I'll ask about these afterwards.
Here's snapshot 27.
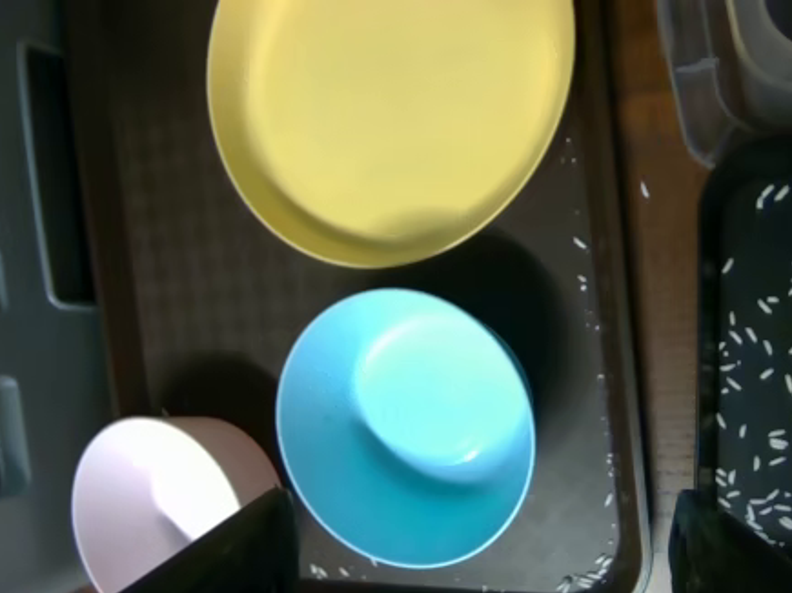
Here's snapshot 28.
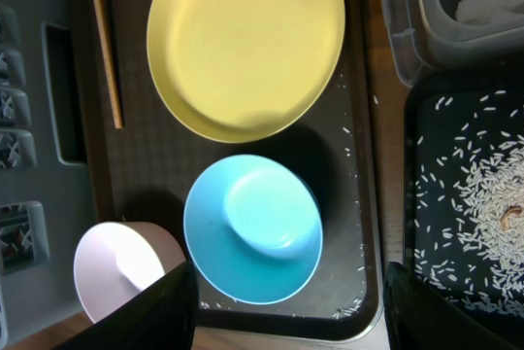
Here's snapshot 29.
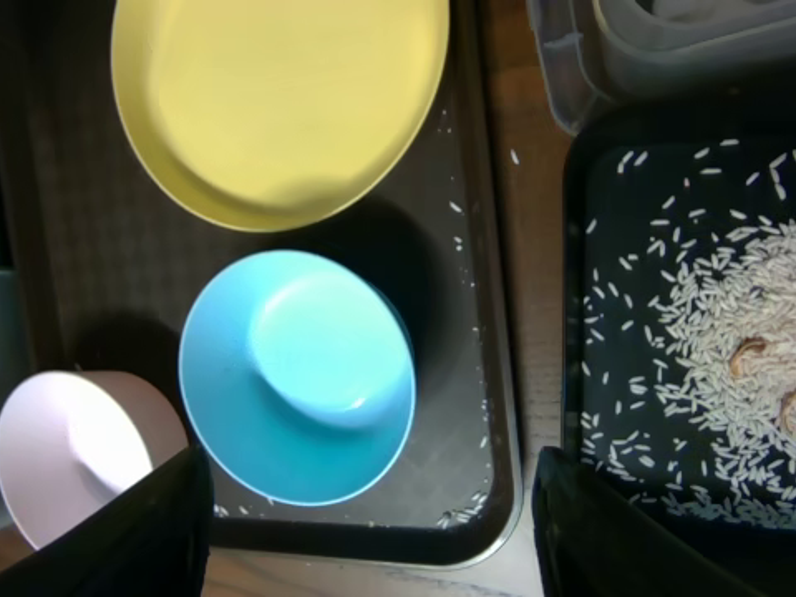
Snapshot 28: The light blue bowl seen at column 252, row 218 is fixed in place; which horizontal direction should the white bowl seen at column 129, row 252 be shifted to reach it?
Right
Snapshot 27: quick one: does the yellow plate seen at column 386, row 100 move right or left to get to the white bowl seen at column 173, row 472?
Left
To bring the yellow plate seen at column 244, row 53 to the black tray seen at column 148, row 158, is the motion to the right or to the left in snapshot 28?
Left
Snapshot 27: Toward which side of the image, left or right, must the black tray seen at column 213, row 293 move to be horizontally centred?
Right
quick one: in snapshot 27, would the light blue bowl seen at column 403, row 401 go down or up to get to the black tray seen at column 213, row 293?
Up
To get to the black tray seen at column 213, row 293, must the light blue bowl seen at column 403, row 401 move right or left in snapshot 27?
Left
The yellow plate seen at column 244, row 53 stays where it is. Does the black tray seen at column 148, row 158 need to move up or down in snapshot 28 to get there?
Up
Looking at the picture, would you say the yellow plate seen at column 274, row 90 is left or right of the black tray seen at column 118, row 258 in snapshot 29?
Right
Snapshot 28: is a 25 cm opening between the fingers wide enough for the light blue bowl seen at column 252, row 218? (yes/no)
Yes
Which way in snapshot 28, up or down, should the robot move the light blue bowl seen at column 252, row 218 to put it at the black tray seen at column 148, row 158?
Up
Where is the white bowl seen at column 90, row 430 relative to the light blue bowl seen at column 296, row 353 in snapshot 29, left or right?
Left
